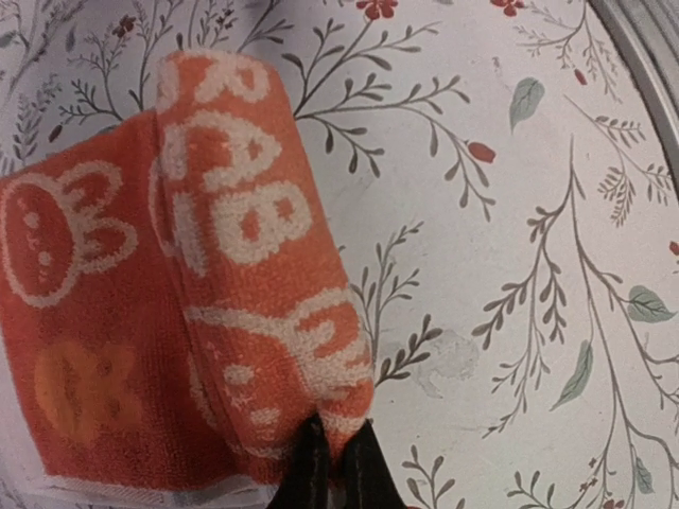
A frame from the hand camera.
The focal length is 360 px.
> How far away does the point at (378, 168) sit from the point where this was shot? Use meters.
Approx. 0.120 meters.
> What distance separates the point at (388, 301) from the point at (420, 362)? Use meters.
Approx. 0.022 meters.
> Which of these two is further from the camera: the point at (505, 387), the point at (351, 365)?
The point at (505, 387).
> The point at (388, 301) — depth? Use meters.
Approx. 0.114 meters.
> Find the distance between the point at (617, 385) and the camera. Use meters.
Approx. 0.106 meters.
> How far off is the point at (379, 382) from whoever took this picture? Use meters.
Approx. 0.111 meters.
